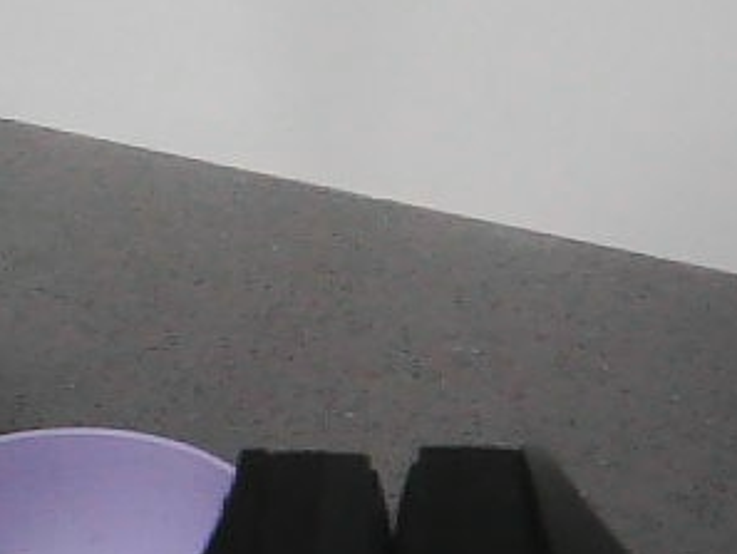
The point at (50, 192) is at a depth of 0.68m.
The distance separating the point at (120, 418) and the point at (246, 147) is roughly 0.26m.
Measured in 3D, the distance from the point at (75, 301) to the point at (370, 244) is 0.16m.
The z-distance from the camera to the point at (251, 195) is 0.70m.
